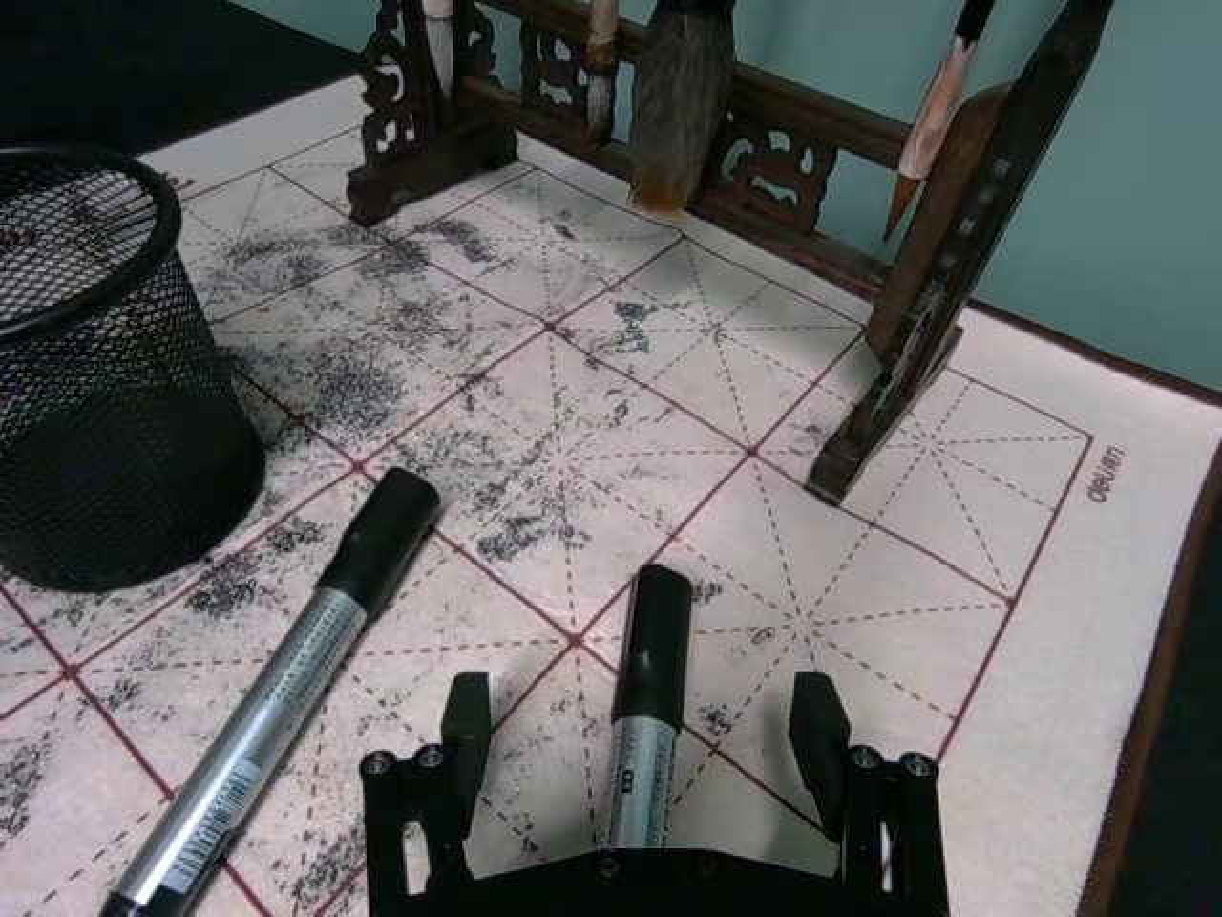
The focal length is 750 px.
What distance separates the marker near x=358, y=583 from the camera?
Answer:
21.6 centimetres
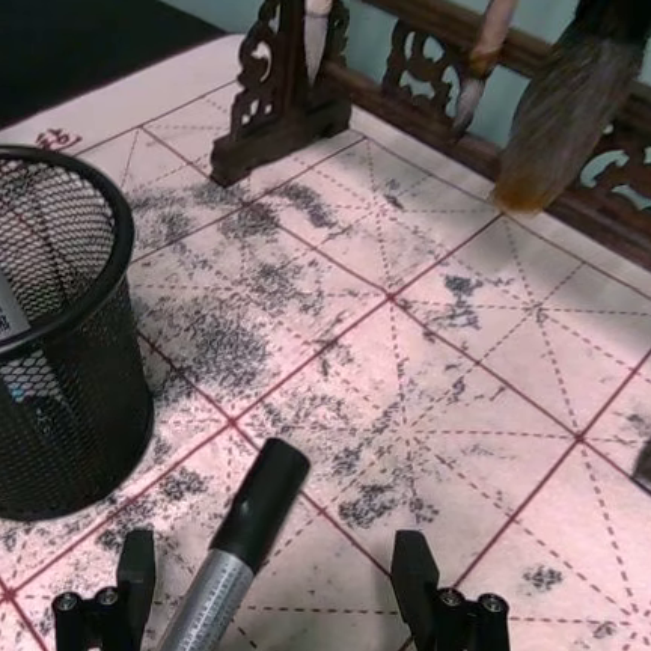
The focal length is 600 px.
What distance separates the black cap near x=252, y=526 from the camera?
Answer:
19.8 centimetres
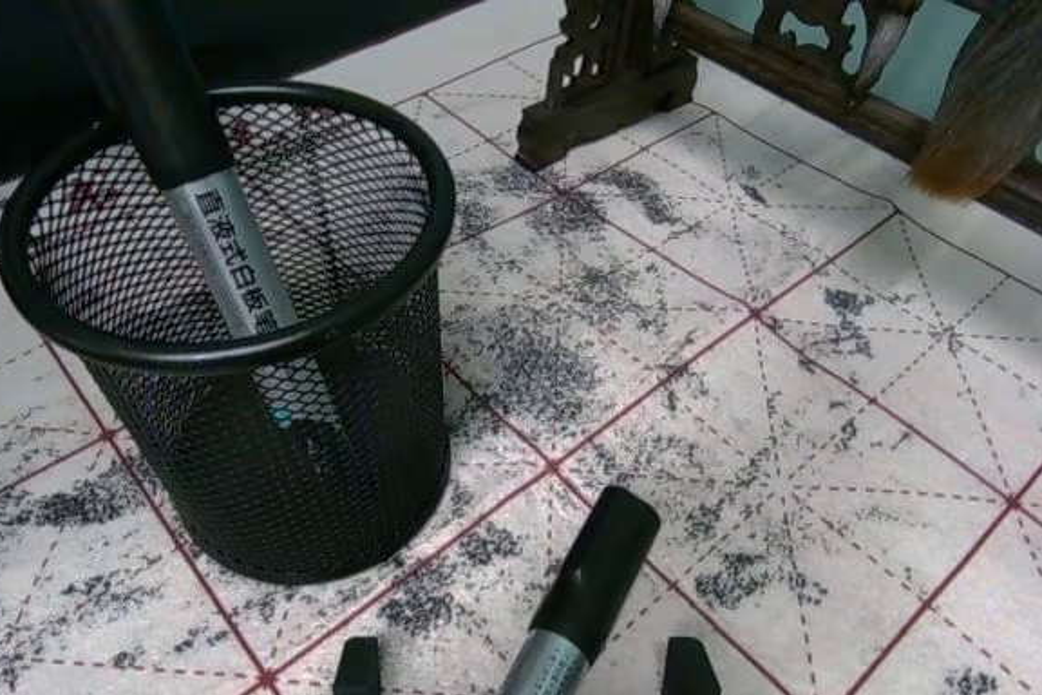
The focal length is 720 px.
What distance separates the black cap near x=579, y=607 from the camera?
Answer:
17.8 centimetres
